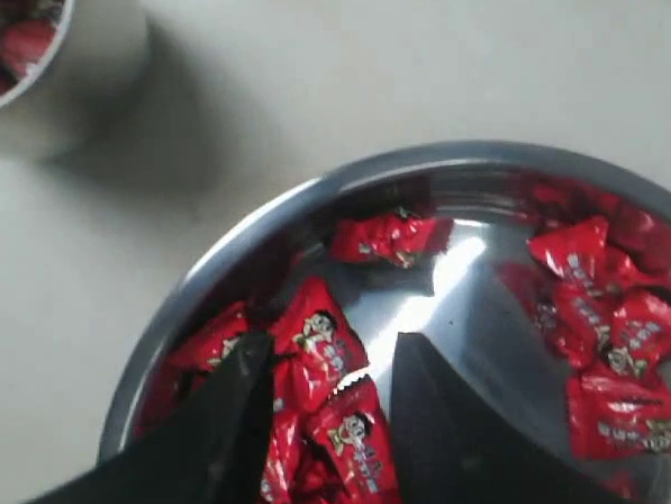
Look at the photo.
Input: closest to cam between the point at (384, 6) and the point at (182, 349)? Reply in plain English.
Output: the point at (182, 349)
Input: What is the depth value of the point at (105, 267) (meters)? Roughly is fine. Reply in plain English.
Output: It's about 0.20 metres away.
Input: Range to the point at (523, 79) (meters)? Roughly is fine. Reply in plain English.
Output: Maybe 0.20 metres.
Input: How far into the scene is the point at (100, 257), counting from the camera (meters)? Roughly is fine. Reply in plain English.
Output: Somewhere near 0.20 metres.
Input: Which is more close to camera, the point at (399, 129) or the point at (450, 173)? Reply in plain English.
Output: Looks like the point at (450, 173).
